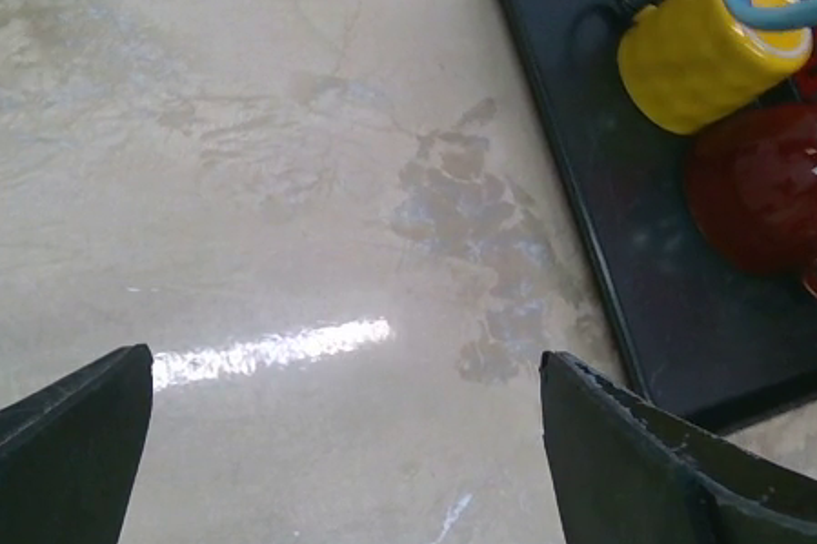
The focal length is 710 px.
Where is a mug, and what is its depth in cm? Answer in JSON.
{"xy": [781, 181], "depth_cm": 42.8}
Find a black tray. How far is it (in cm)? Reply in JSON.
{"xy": [728, 348], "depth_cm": 44.6}
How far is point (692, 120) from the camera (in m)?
0.474
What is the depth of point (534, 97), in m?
0.448
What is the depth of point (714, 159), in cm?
46.2
